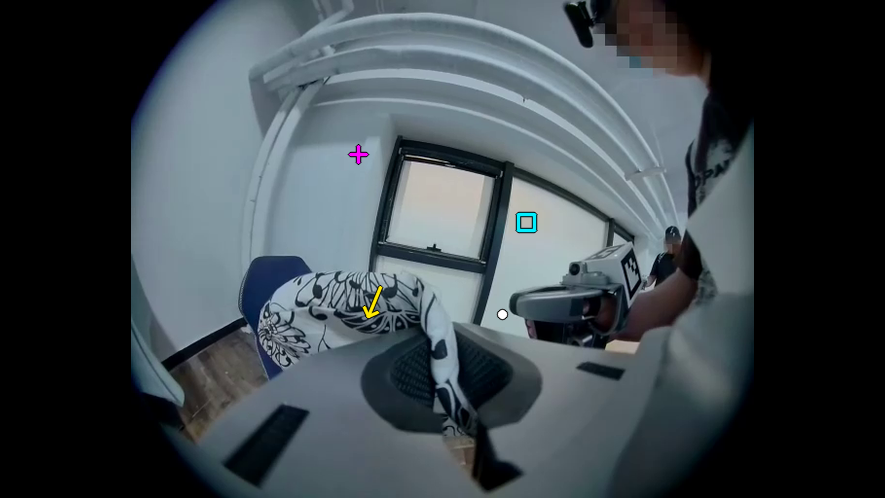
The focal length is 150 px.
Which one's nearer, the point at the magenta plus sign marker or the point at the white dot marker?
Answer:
It looks like the point at the magenta plus sign marker is nearer.
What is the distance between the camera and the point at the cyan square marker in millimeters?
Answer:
The camera is 1166 millimetres from the point at the cyan square marker.
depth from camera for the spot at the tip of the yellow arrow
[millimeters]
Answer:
The camera is 104 millimetres from the spot at the tip of the yellow arrow.
